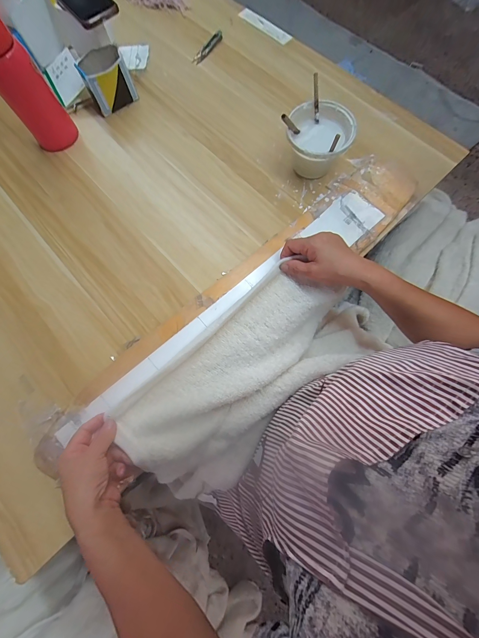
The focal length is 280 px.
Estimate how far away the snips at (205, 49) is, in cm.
62.4
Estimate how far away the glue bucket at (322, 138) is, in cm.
49.0
